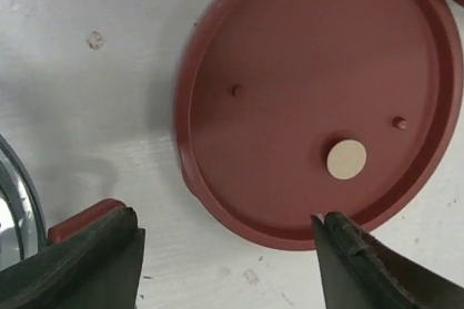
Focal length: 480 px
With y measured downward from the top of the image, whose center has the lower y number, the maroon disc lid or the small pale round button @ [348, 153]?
the maroon disc lid
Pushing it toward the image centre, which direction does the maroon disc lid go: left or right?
left
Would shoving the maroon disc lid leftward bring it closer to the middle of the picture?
yes
